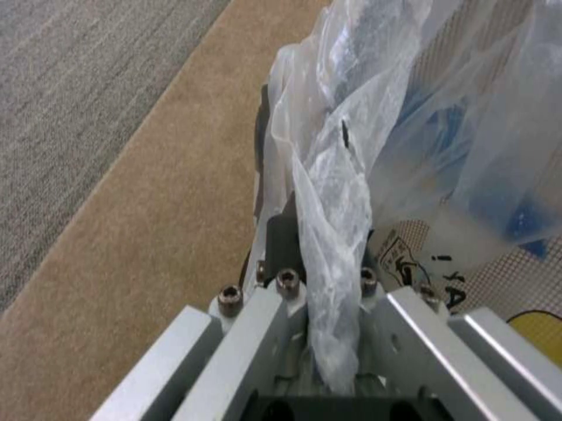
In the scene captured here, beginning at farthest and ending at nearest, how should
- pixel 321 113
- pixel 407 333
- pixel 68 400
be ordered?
1. pixel 68 400
2. pixel 321 113
3. pixel 407 333

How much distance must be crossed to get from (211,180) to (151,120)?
0.138 m

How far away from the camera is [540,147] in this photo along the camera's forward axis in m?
0.168

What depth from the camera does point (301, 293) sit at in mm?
102

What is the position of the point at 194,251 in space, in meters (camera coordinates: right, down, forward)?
(-0.117, 0.039, 0.381)

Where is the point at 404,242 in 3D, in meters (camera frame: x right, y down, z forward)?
(0.108, 0.020, 0.252)

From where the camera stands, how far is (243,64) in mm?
549

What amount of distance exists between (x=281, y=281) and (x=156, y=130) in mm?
428

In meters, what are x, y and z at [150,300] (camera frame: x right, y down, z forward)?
(-0.163, 0.081, 0.348)

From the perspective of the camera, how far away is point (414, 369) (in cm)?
7.7

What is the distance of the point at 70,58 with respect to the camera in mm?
511

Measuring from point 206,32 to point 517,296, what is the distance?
1.940 ft

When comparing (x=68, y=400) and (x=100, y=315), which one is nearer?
(x=68, y=400)

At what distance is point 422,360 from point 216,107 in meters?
0.476

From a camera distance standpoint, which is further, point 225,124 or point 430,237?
point 225,124

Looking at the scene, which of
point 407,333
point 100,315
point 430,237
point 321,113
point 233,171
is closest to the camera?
point 407,333

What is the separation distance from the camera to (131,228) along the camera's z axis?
384 mm

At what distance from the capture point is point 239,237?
396mm

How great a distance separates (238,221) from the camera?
406 millimetres

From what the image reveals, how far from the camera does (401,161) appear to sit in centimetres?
20.6

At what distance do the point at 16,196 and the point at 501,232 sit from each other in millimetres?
561

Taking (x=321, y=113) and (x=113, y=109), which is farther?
(x=113, y=109)

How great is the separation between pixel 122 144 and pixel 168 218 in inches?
5.47
